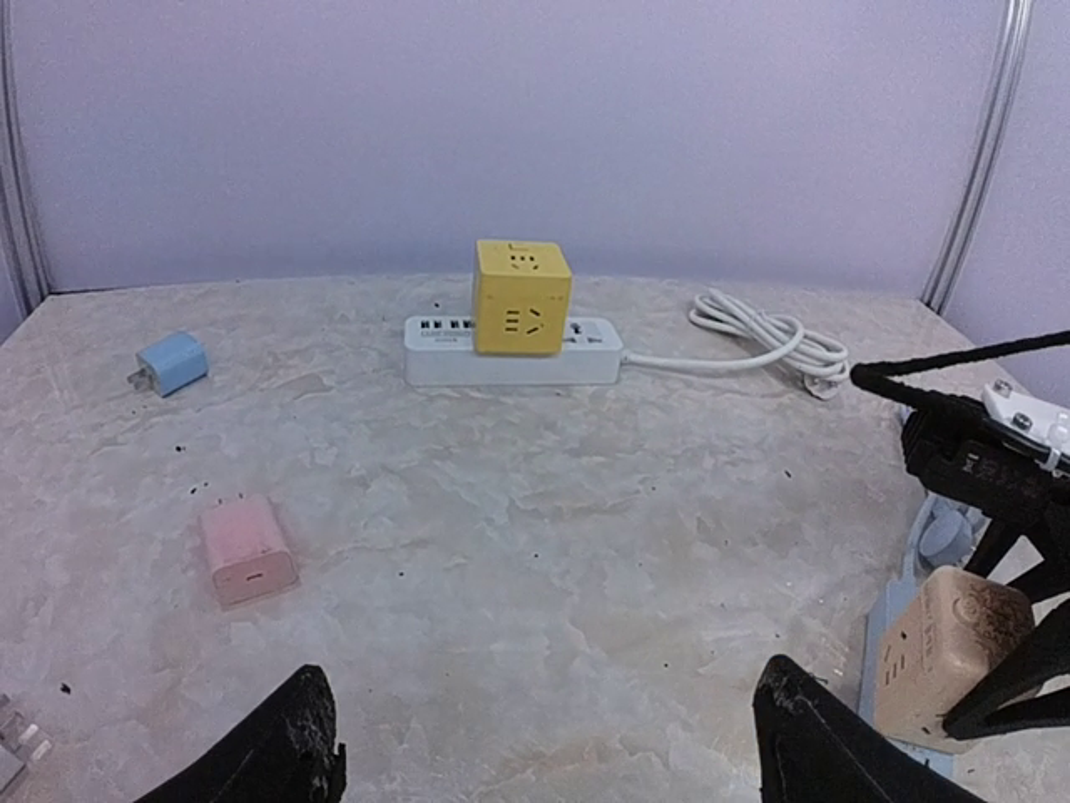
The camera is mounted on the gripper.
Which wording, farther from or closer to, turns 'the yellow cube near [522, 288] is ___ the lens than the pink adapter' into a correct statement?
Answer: farther from
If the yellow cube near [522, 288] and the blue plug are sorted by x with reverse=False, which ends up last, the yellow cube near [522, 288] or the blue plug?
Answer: the yellow cube
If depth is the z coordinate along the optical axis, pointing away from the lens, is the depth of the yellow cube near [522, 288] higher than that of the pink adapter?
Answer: yes
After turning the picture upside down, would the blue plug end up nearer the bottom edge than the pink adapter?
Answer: yes
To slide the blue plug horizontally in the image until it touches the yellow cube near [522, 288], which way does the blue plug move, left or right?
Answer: right
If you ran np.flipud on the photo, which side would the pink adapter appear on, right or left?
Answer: left
